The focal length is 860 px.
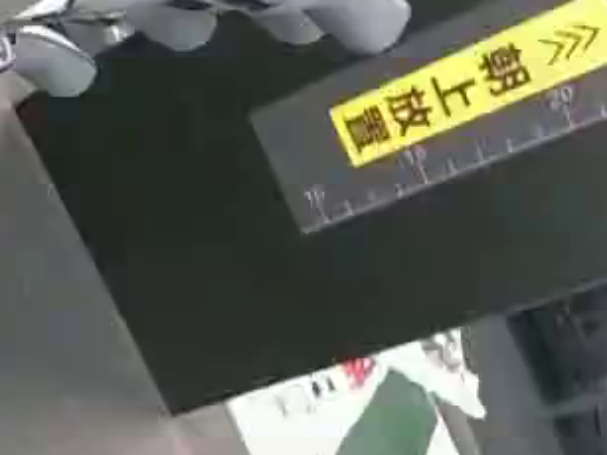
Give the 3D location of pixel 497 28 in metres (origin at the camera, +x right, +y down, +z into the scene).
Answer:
(0.064, -0.067, 0.305)

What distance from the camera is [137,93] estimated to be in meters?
0.351

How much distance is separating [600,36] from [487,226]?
0.074 m

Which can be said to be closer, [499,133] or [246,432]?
[499,133]

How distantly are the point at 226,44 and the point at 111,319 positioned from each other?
134 millimetres

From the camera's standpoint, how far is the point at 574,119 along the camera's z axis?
1.002 ft

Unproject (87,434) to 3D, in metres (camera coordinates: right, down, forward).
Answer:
(-0.088, 0.085, 0.341)

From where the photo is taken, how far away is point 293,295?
0.354m

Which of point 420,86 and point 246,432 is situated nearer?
point 420,86

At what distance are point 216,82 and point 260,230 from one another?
62 mm

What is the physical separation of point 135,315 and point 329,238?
3.97 inches

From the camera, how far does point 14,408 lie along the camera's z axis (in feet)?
1.009

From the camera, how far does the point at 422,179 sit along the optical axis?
32.6 centimetres

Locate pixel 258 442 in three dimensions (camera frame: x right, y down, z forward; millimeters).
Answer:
(-25, 114, 453)

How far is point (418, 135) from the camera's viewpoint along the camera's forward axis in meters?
0.322

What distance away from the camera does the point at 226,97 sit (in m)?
0.339

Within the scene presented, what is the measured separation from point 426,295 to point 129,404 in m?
0.138

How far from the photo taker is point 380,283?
0.341 m

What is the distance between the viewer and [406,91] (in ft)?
1.045

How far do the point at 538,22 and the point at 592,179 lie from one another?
5.6 centimetres

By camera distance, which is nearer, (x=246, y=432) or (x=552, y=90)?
(x=552, y=90)
